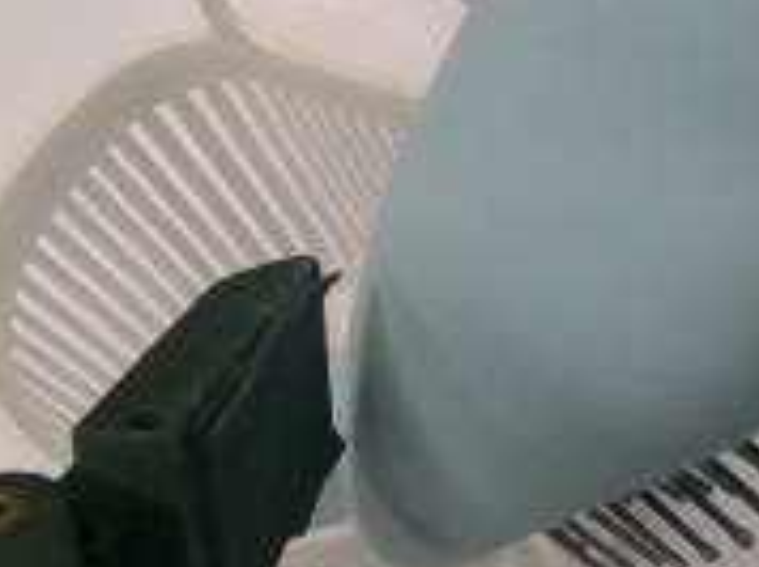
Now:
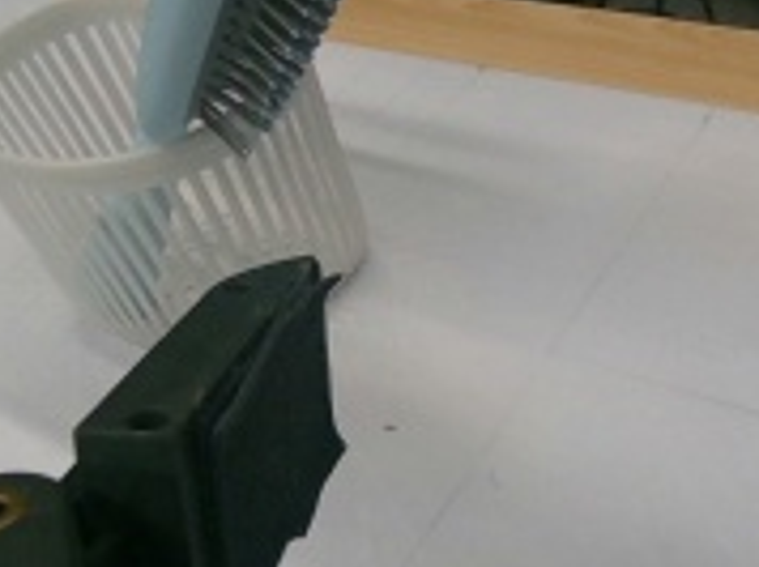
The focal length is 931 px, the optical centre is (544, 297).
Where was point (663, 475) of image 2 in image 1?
out of view
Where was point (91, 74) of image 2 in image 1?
[202, 163]
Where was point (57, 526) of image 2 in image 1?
on the gripper
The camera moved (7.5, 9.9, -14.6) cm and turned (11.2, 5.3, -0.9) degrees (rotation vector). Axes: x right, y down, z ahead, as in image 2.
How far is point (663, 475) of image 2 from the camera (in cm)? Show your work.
Same point in image 1: out of view, so can't triangulate
Estimated depth ~ 27.3 cm
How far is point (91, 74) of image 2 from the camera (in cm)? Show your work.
Same point in image 1: (202, 163)
Lens distortion: small
Without the rotation = (202, 163) rotated by (-11.2, -5.3, 0.9) degrees = (105, 338)
Disparity in y = 338 - 74 = 264 px
Pixels from centre = 338 - 297 = 41 px
Depth = (focal length * move down - pixels from centre * move ahead) / disparity = (931 * 9.9 - 41 * (-14.6)) / 264 = (9216.9 - (-598.6)) / 264 = 9815.5 / 264 = 37.2 cm
